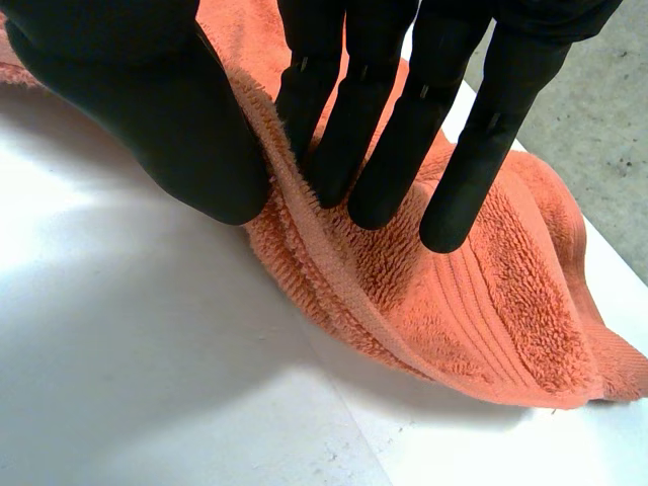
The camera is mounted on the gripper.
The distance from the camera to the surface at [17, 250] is 112 mm.
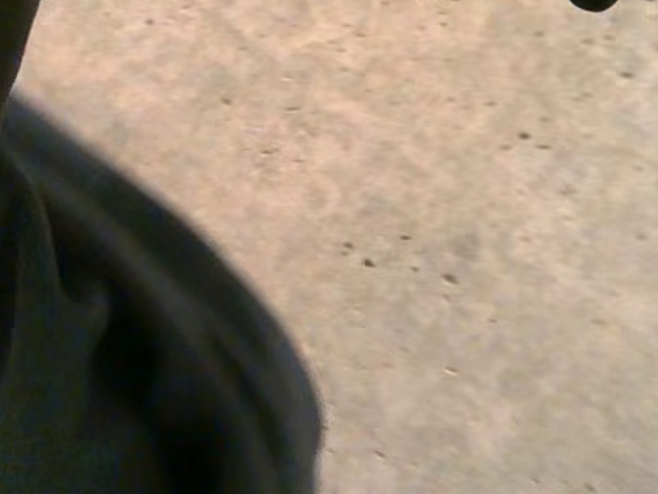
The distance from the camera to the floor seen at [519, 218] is 556 mm.
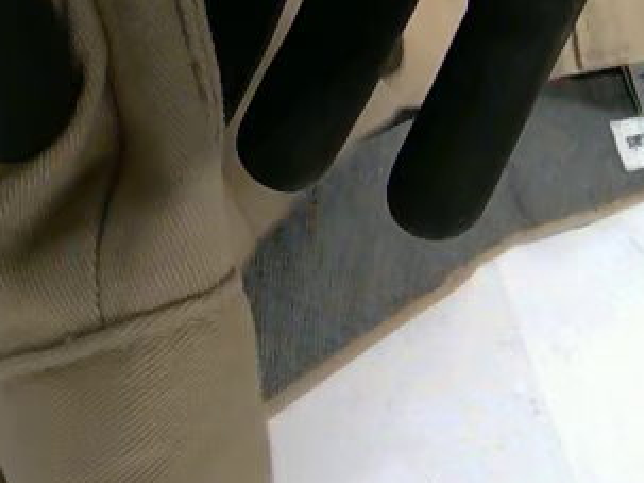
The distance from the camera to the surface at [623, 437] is 252 mm.
